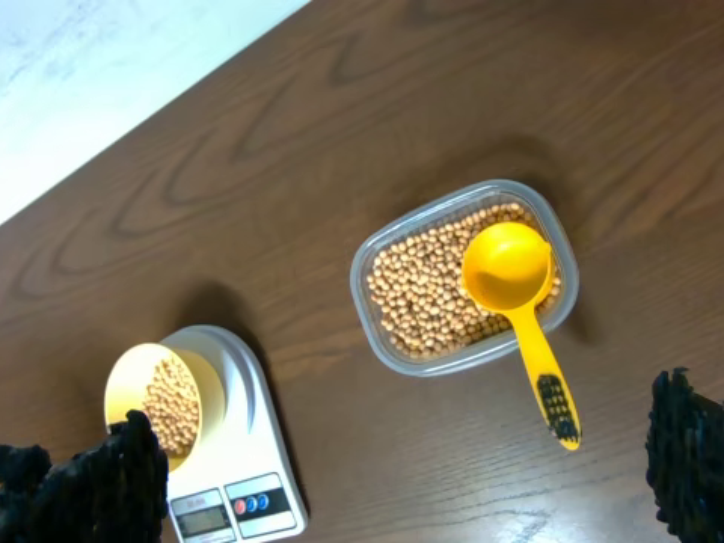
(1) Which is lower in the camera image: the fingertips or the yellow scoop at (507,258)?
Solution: The fingertips are lower in the camera image.
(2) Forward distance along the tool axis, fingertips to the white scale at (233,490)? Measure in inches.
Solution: The white scale at (233,490) lies ahead of the gripper tips, along the gripper axis, by 10.6 in.
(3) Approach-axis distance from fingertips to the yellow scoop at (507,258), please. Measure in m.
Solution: Looking down the gripper's axis, the fingertips are behind the yellow scoop at (507,258) by 0.261 m.
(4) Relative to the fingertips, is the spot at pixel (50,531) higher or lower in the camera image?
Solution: In the camera image, the spot at pixel (50,531) appears lower than the fingertips.
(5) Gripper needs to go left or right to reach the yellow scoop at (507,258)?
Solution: Measured against the claw, the yellow scoop at (507,258) lies right.
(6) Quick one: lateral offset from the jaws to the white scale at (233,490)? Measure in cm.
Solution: The off-center distance of the white scale at (233,490) from the gripper centerline is 15.2 cm left.
